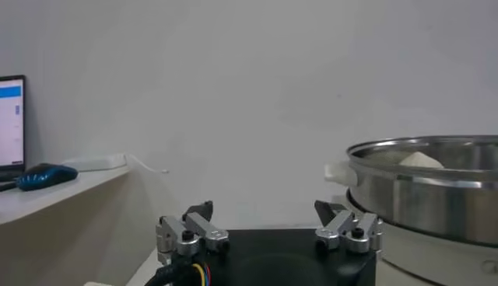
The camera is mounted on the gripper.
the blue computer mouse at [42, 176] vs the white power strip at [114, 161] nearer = the blue computer mouse
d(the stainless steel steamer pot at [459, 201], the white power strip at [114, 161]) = 620 millimeters
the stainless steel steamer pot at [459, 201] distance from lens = 244 millimeters
